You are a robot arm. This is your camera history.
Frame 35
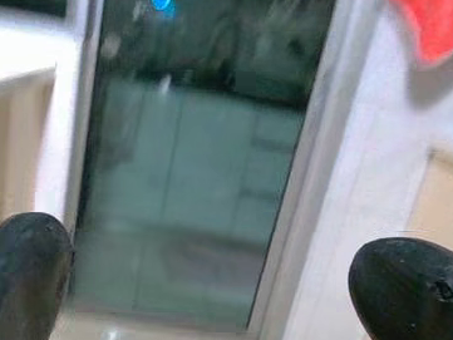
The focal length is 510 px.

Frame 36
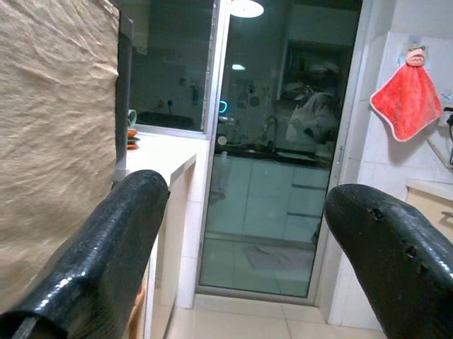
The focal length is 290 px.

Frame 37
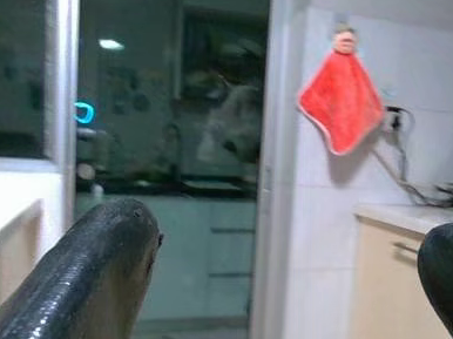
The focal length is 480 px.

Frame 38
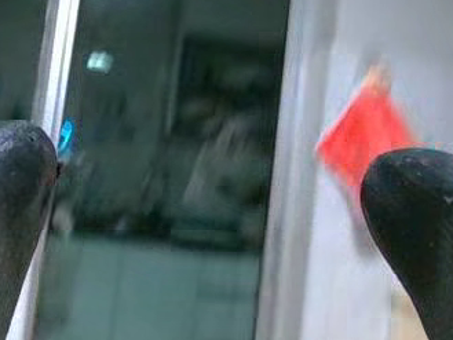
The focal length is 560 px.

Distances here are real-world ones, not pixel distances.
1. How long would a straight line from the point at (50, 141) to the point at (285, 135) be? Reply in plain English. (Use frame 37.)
The distance of the point at (50, 141) from the point at (285, 135) is about 619mm.
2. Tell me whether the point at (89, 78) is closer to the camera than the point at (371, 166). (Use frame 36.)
yes
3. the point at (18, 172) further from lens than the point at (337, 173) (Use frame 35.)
no
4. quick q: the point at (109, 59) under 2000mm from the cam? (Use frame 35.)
yes
